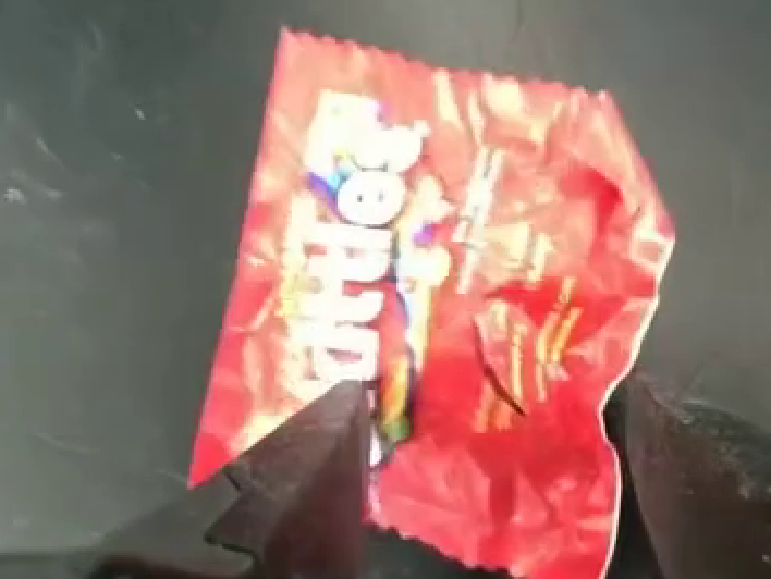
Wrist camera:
Please find the distance between the red wrapped candy at (443, 303) and the gripper's fingertips. [centimetres] Write numbers in words.
=> two centimetres
